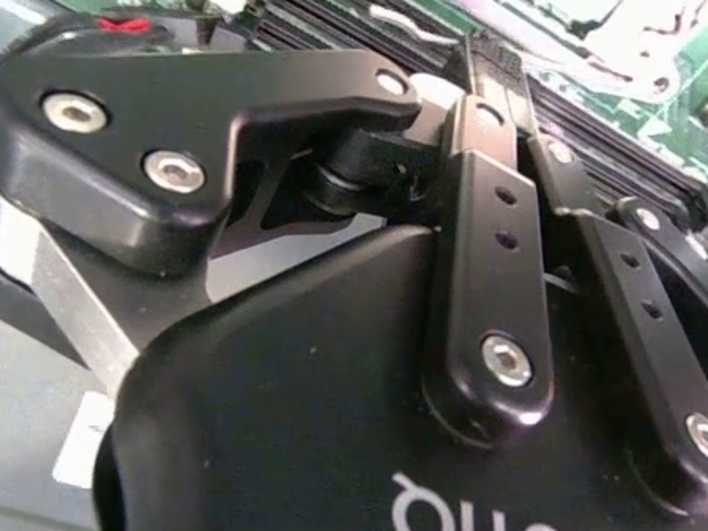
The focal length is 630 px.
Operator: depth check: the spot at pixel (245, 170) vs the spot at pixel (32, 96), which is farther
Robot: the spot at pixel (245, 170)
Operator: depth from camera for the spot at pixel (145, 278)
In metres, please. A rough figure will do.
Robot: 0.07 meters
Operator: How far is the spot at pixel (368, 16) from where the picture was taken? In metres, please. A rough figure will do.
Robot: 0.16 meters
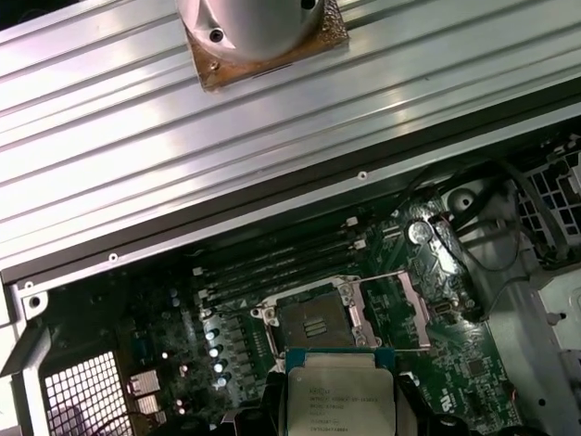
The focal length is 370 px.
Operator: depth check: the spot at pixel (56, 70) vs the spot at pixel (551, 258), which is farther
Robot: the spot at pixel (56, 70)
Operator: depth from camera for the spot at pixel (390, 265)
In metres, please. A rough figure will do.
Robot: 0.33 meters
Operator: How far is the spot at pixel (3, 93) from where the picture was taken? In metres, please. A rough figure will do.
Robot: 0.39 meters
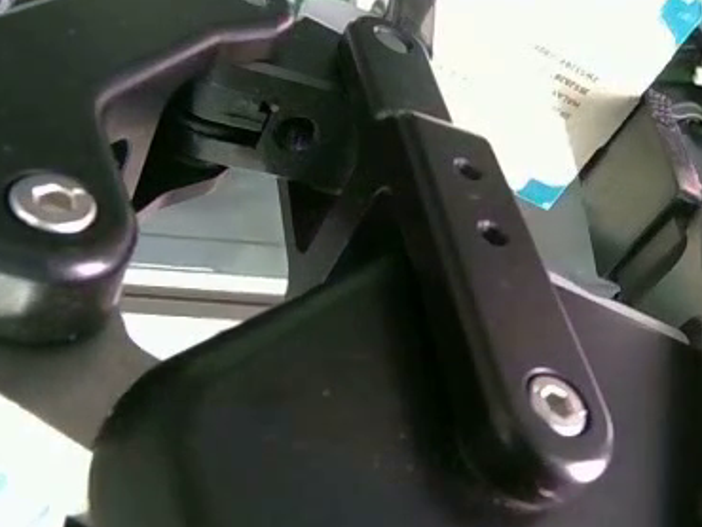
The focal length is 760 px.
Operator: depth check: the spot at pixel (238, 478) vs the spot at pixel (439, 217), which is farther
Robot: the spot at pixel (439, 217)
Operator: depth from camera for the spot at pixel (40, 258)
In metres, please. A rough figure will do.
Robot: 0.06 meters
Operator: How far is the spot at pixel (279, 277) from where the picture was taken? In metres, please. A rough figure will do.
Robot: 0.23 meters
